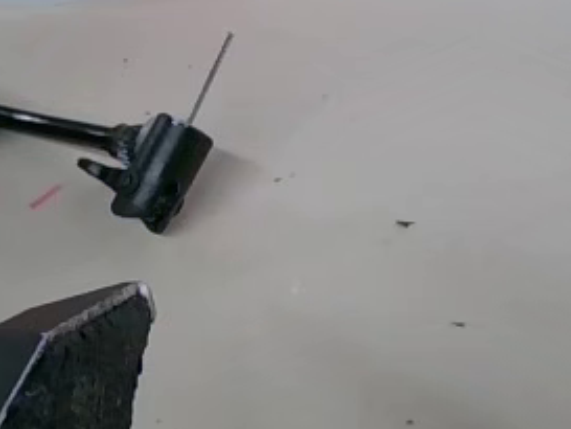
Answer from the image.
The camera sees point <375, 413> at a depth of 16.4 cm.
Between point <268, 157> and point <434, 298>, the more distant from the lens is point <268, 157>.
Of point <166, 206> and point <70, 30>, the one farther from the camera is point <70, 30>.
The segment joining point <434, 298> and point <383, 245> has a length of 2.3 cm.
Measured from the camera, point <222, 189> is 23.2 cm away.
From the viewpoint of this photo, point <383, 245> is 20.6 cm away.
